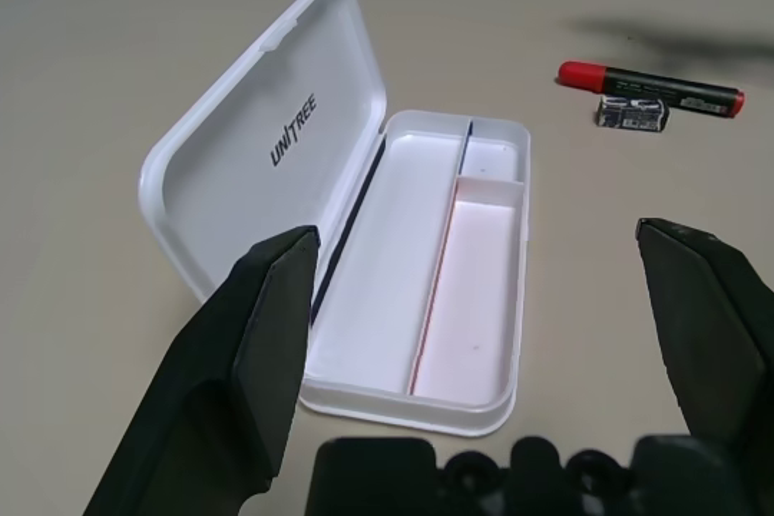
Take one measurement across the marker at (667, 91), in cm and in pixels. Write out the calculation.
Real span ≈ 12.4 cm
Edge pixels: (560, 73), (743, 105)
Span in the image = √((743 - 560)² + (105 - 73)²) = 186 px
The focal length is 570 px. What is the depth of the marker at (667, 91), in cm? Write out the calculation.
Depth = focal length × real span / span in the image = 570 × 12.4 / 186 = 38.0 cm
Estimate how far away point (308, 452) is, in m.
0.190
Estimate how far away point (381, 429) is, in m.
0.199
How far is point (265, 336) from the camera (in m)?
0.089
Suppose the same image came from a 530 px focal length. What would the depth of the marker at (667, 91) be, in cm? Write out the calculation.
Depth = focal length × real span / span in the image = 530 × 12.4 / 186 = 35.3 cm
